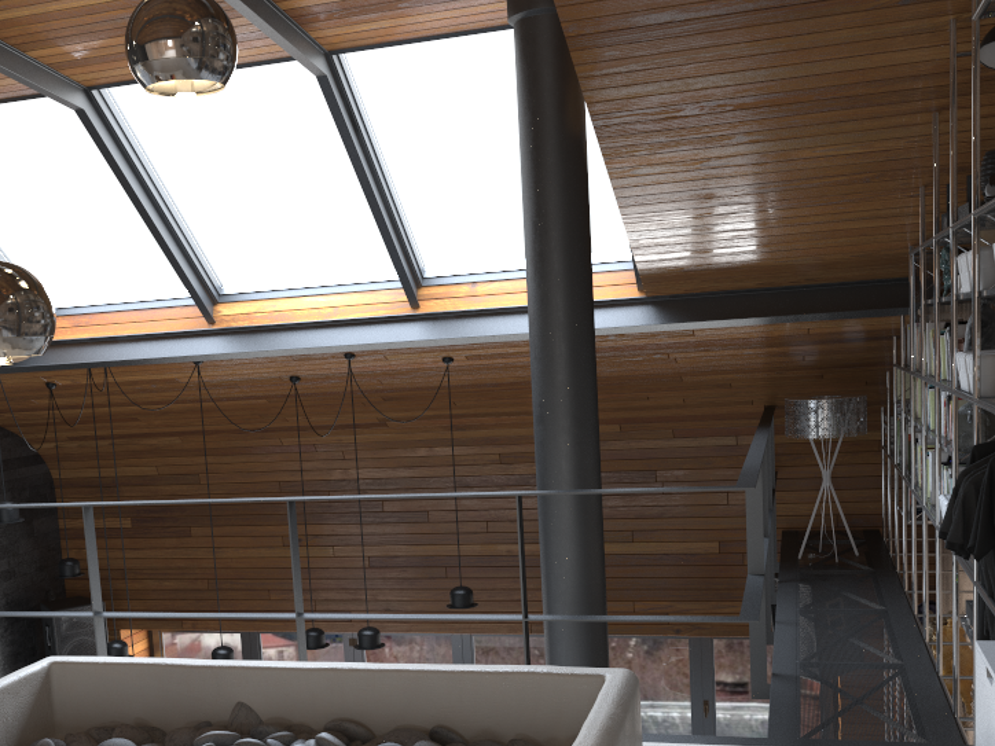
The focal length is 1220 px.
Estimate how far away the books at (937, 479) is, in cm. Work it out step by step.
Opposite edges: (937, 450), (938, 509)
Actual size ≈ 26.1 cm
Size in the image = √((938 − 937)² + (509 − 450)²) = 59 px
Depth = focal length × actual size / size in the image = 1220 × 26.1 / 59 = 539.7 cm
